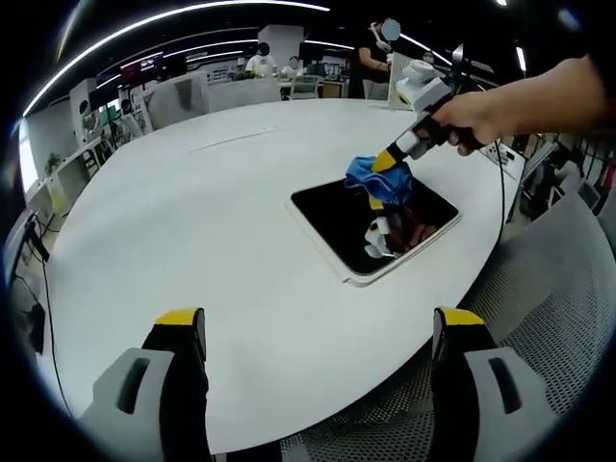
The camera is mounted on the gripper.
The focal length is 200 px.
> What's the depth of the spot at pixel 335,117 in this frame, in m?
0.710m
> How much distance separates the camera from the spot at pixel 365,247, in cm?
22.4cm
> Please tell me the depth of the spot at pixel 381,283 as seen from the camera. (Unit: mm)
196mm
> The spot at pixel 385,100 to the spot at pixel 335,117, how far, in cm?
117.2cm
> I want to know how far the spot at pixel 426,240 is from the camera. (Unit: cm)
23.5cm
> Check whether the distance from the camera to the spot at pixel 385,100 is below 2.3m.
Yes
